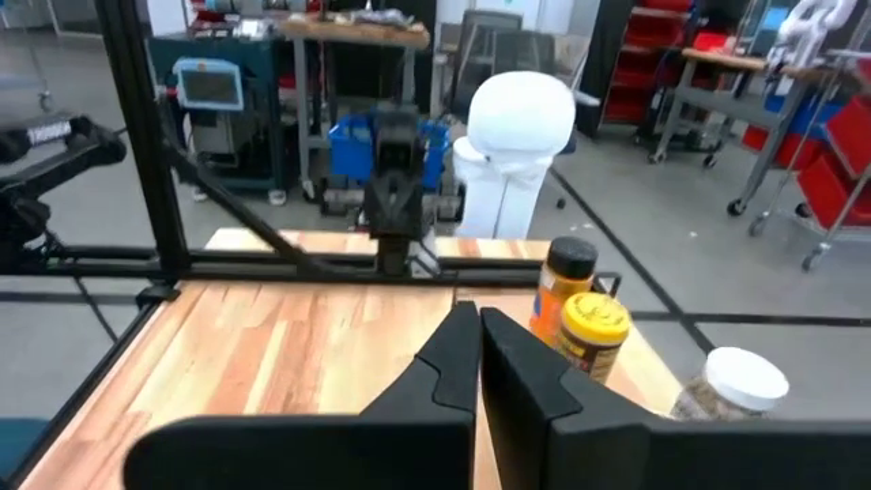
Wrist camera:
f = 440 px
**Question:** If horizontal pixel positions are counted from the image's right edge, is the yellow-lidded jar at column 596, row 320's value larger or smaller than the gripper's?
**Answer:** smaller

**Question:** To bring the yellow-lidded jar to the middle of the view, should the image content be dragged right or left?
**Answer:** left

**Question:** Suppose the lid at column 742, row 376 stays put and the gripper edges right from the camera's view. Does the gap between them shrink?
**Answer:** yes

**Question:** If this image were rotated 180 degrees, which side of the gripper would the lid be on, left or right?
**Answer:** left

